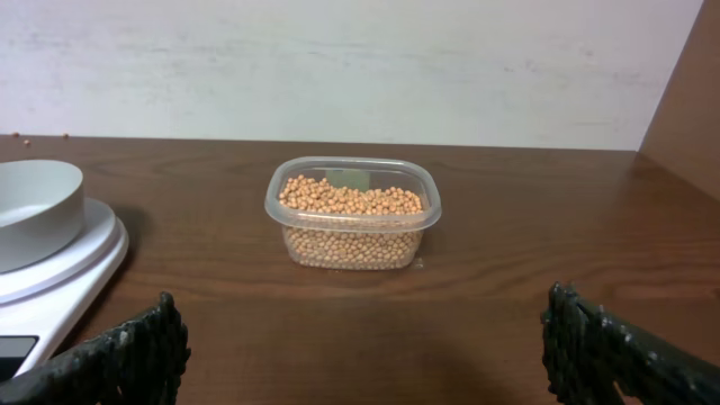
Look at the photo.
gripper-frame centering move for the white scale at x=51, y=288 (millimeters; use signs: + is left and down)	239, 108
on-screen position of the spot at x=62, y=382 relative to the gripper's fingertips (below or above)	below
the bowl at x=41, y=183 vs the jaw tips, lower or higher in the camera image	higher
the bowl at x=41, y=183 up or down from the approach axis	down
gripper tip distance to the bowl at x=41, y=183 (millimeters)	379
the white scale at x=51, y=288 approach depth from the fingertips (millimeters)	154
